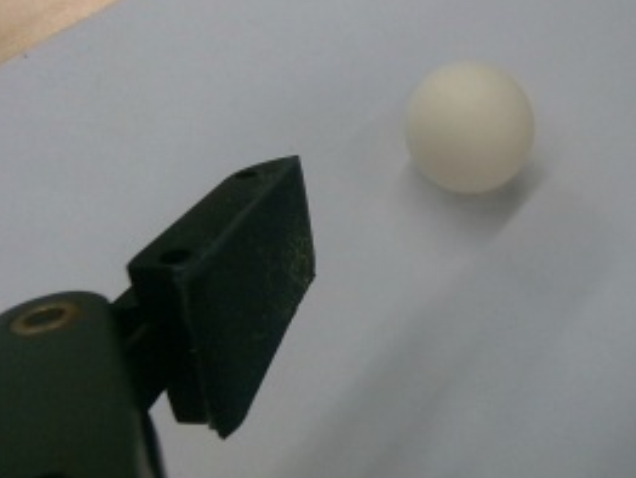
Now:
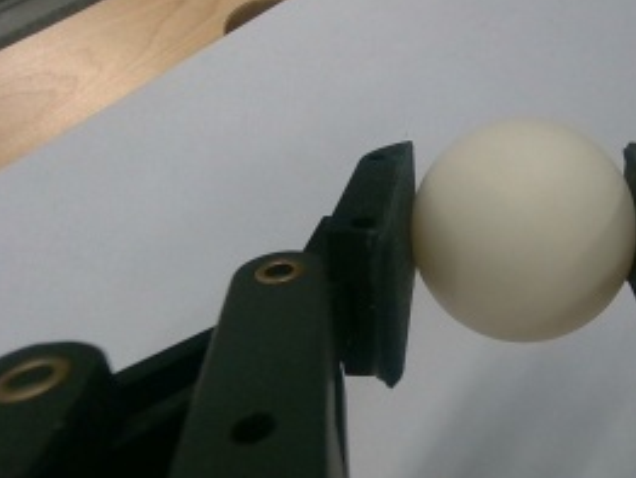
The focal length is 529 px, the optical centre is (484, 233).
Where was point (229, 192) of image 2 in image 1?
[273, 76]
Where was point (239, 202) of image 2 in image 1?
[283, 86]
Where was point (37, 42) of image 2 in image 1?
out of view
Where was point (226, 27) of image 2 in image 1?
out of view
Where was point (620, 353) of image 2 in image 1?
out of view
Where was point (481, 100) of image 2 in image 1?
out of view
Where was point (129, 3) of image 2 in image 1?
out of view
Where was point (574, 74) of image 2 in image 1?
out of view
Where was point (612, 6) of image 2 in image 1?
out of view
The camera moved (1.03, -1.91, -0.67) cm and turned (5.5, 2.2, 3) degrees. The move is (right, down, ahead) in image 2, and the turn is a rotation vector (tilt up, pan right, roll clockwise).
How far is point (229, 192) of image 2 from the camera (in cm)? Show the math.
Match in image 1: (273, 76)
Lens distortion: small
Corrected for the turn = (273, 76) rotated by (-5.5, -2.2, -3) degrees = (248, 139)
Shift in y = 139 - 192 = -53 px
Pixels from centre = 139 - 233 = -94 px
Depth = (focal length × move down - pixels from centre × move ahead) / shift = (529 × (-1.91) - (-94) × (-0.67)) / (-53) = (-1010.39 - 62.98) / (-53) = -1073.37 / (-53) = 20.3 cm
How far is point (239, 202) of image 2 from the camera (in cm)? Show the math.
Match in image 1: (283, 86)
Lens distortion: small
Corrected for the turn = (283, 86) rotated by (-5.5, -2.2, -3) degrees = (258, 149)
Shift in y = 149 - 202 = -53 px
Pixels from centre = 149 - 233 = -84 px
Depth = (focal length × move down - pixels from centre × move ahead) / shift = (529 × (-1.91) - (-84) × (-0.67)) / (-53) = (-1010.39 - 56.28) / (-53) = -1066.67 / (-53) = 20.1 cm
